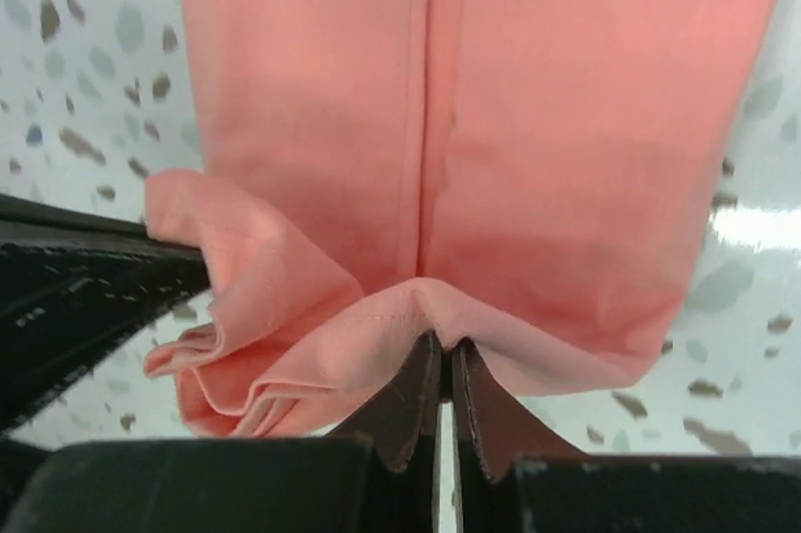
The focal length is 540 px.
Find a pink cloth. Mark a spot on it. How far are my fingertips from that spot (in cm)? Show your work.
Where the fingertips would meet: at (447, 349), depth ≈ 14.9 cm
Pink cloth: at (463, 141), depth ≈ 21.5 cm
Forward = object depth − fingertip depth = 21.5 − 14.9 = 6.6 cm
Right of the fingertips ≈ 0.6 cm
Down from the fingertips ≈ -7.4 cm
Distance = √(forward² + right² + down²) = √(6.6² + 0.6² + (-7.4)²) = 9.9 cm
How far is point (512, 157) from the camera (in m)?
0.211
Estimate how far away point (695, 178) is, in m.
0.191
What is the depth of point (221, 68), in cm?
23.5
